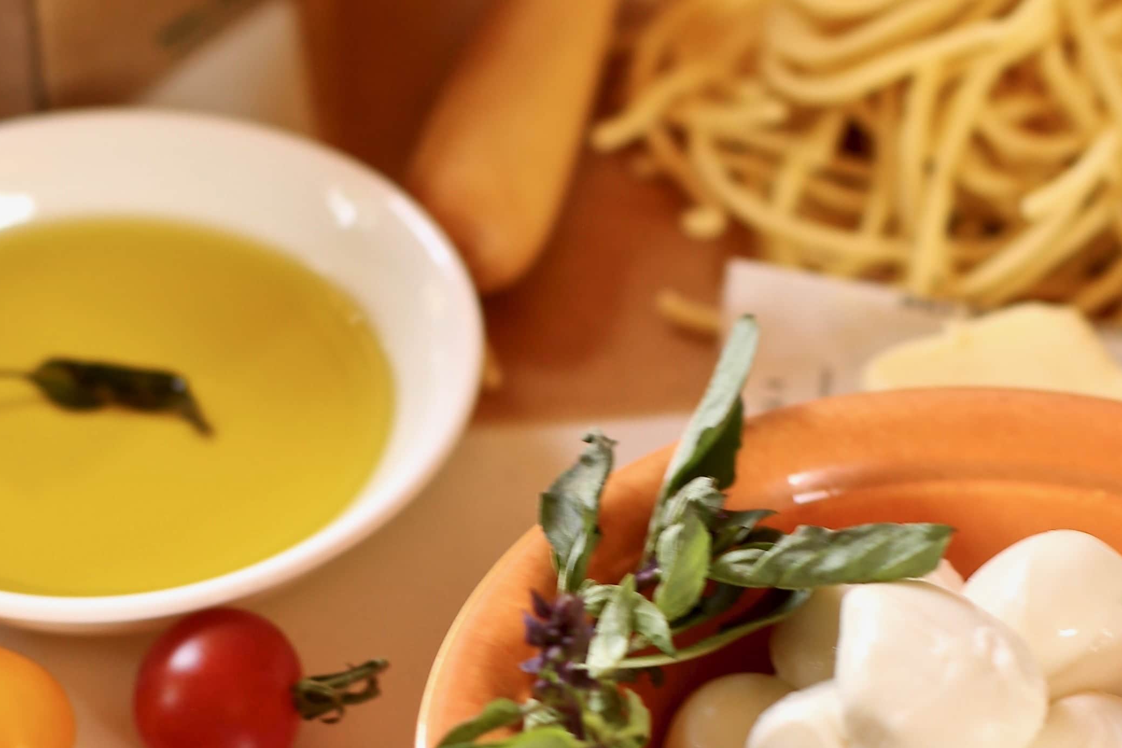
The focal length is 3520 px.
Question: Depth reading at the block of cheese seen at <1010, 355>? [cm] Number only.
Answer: 52.8

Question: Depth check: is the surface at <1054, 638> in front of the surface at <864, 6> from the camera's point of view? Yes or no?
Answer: yes

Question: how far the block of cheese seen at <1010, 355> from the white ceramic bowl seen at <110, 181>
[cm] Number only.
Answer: 14.8

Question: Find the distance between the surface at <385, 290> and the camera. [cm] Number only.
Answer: 55.2

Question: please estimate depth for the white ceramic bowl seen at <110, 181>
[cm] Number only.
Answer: 56.7

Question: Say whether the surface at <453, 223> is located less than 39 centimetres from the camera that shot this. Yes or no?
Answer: no

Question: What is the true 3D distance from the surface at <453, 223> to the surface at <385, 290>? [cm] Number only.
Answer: 2.3

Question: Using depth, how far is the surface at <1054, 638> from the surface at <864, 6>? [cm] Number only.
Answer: 18.2

